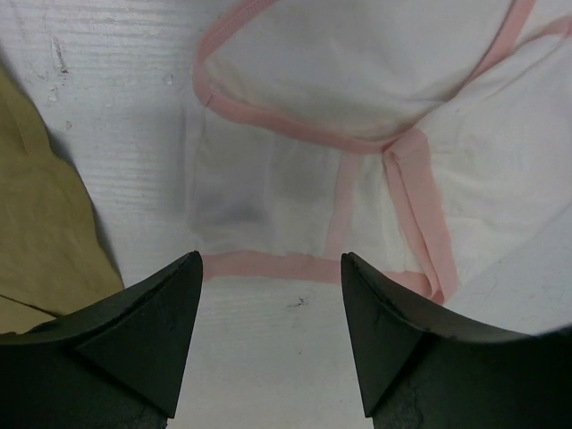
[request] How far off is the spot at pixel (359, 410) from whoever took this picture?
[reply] 28.6 centimeters
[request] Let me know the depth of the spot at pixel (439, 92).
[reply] 16.6 centimeters
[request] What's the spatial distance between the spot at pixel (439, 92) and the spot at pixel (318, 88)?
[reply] 6.0 centimeters
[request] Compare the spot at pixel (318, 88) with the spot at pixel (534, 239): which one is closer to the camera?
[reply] the spot at pixel (318, 88)
